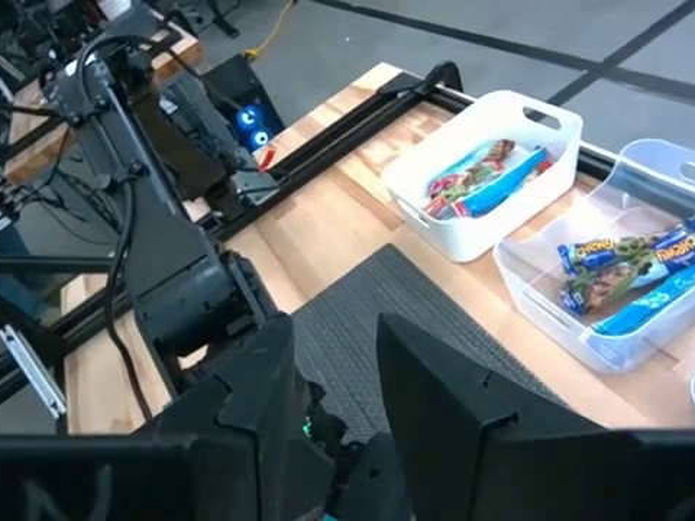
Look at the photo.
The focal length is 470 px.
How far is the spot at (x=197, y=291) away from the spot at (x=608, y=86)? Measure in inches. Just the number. 83.0
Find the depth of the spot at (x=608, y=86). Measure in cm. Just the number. 193.0
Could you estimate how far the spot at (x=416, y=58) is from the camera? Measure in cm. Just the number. 260.6
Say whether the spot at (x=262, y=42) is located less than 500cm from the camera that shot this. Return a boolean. true
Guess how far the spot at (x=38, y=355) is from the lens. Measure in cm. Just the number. 67.8
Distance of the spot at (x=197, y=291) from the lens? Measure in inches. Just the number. 11.0
